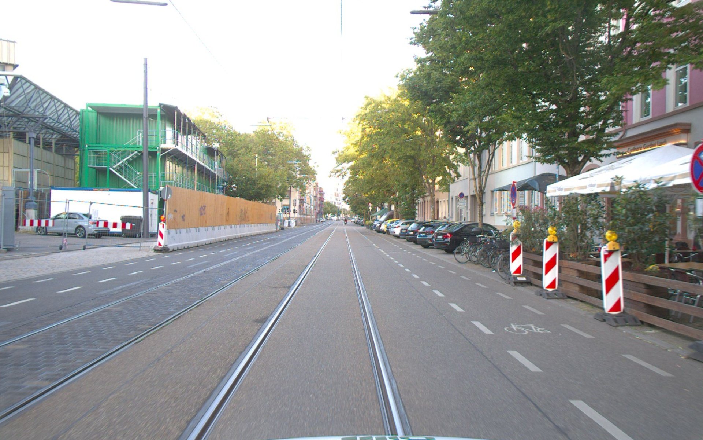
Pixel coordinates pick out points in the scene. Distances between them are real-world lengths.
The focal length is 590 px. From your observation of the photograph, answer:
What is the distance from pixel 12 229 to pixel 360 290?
16740 mm

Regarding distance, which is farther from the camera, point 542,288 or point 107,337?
point 542,288

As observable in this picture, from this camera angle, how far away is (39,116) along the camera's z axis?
124 feet

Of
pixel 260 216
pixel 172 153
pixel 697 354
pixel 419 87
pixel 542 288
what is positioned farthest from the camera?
pixel 260 216

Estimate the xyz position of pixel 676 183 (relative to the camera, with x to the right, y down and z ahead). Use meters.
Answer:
(4.80, -0.48, 8.88)

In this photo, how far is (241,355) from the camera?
663 cm

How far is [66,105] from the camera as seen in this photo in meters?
41.9

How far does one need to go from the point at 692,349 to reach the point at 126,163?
41001 mm

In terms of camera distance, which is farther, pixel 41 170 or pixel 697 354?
pixel 41 170

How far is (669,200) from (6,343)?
9.45 metres

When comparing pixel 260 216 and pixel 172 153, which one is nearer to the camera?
pixel 172 153

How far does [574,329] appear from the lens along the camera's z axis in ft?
28.9

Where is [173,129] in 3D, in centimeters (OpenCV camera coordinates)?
(-1425, -643, 4583)

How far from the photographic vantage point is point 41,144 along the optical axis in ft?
151

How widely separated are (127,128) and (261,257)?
25.1 meters

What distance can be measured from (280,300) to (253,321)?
7.75 ft

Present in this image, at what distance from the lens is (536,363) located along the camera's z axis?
6496 millimetres

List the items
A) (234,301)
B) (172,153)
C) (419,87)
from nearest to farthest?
1. (234,301)
2. (419,87)
3. (172,153)

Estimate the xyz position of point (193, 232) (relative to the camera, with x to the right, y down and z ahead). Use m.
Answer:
(-9.14, 0.84, 32.89)

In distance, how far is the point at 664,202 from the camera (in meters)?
9.16

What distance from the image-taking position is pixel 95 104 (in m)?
40.6

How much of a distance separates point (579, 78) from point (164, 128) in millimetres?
33274

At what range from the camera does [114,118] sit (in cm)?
4301
